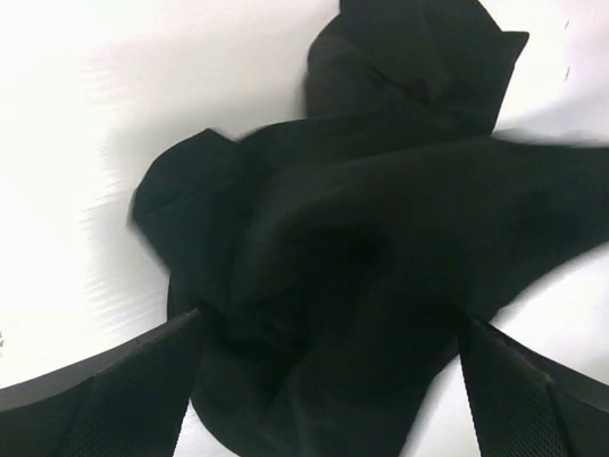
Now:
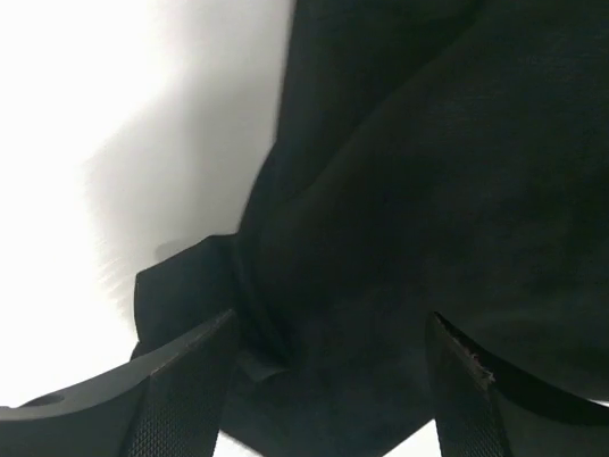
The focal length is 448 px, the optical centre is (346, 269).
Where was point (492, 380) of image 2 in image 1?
on the gripper
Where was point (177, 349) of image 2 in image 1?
on the gripper
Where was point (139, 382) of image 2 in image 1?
on the gripper
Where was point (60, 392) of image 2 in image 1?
on the gripper
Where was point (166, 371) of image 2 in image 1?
on the gripper
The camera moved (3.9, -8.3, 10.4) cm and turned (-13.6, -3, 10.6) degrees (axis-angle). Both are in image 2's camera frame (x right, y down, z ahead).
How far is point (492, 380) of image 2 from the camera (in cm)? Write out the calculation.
Match in image 1: it moves with the camera, so can't triangulate
Depth: about 8.9 cm
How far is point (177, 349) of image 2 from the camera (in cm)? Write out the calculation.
Match in image 1: it moves with the camera, so can't triangulate
Depth: about 10.7 cm
